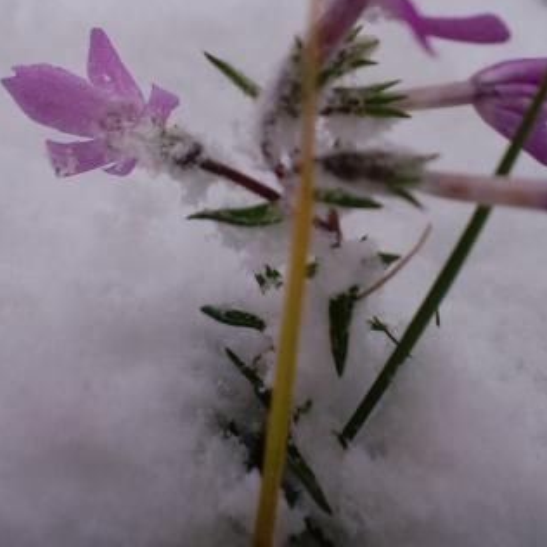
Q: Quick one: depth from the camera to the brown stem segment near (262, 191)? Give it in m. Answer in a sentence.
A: The camera is 0.083 m from the brown stem segment near (262, 191).
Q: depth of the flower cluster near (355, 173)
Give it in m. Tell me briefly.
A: Looks like 0.074 m.
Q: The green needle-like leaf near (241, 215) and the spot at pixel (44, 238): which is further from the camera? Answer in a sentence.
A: The spot at pixel (44, 238) lies farther out.
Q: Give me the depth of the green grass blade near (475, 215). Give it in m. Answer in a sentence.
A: I'd estimate 0.078 m.
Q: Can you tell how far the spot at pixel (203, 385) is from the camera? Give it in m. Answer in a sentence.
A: The spot at pixel (203, 385) sits about 0.092 m away.
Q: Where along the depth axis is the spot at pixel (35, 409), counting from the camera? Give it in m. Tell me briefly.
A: 0.089 m, roughly.
